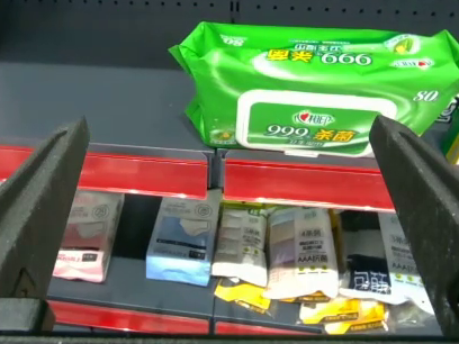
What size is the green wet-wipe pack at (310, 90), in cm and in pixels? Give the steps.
Actual span ~ 18.3 cm
Edges: (196, 86), (452, 96)
Span in the image = sqrt((452 - 196)**2 + (96 - 86)**2) = 256 px
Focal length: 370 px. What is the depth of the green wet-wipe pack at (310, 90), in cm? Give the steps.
Distance from the camera = focal length * actual span / span in the image = 370 * 18.3 / 256 = 26.4 cm
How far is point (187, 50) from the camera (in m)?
0.282
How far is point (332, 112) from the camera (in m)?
0.271
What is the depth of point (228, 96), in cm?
27.7
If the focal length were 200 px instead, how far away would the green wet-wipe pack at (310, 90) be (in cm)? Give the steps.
Distance from the camera = focal length * actual span / span in the image = 200 * 18.3 / 256 = 14.3 cm
